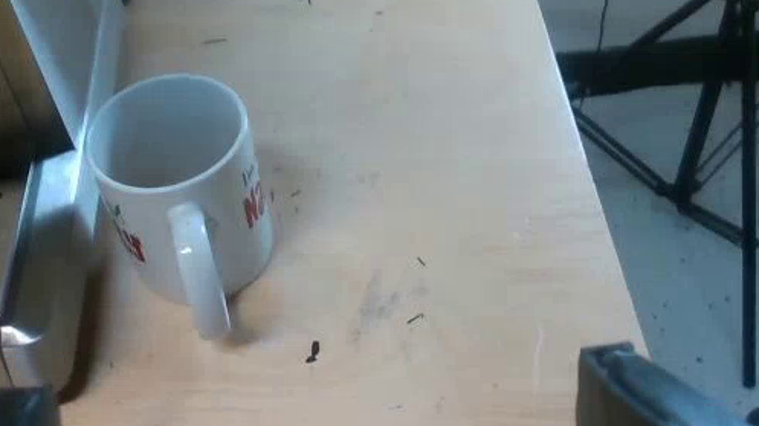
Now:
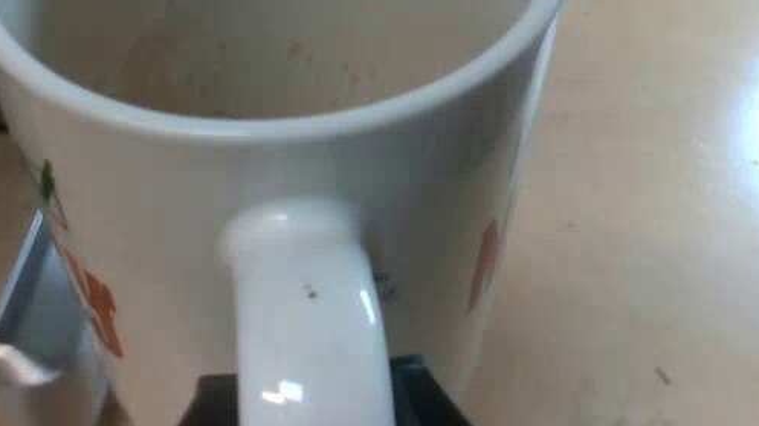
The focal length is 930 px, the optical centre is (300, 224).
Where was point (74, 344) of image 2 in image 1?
[49, 317]
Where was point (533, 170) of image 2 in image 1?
[336, 149]
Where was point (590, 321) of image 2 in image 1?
[375, 239]
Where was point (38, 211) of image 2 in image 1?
[12, 244]
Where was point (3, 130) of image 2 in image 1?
out of view
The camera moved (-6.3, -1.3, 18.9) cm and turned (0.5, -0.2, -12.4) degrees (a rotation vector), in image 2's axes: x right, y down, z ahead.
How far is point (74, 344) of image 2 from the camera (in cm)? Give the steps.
Same point in image 1: (49, 317)
Lens distortion: small
Without the rotation = (49, 317) rotated by (-0.5, 0.2, 12.4) degrees = (37, 269)
Disparity in y = 269 − 344 = -75 px
Pixels from centre = 269 − 224 = 45 px
Depth = (focal length × move down − pixels from centre × move ahead) / disparity = (930 × (-1.3) − 45 × 18.9) / (-75) = (-1209 − 850.5) / (-75) = -2059.5 / (-75) = 27.5 cm
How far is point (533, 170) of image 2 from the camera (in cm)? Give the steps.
Same point in image 1: (336, 149)
Lens distortion: small
Without the rotation = (336, 149) rotated by (-0.5, 0.2, 12.4) degrees = (354, 167)
Disparity in x = 354 − 533 = -179 px
Pixels from centre = 354 − 300 = 54 px
Depth = (focal length × move right − pixels from centre × move ahead) / disparity = (930 × (-6.3) − 54 × 18.9) / (-179) = (-5859 − 1020.6) / (-179) = -6879.6 / (-179) = 38.4 cm
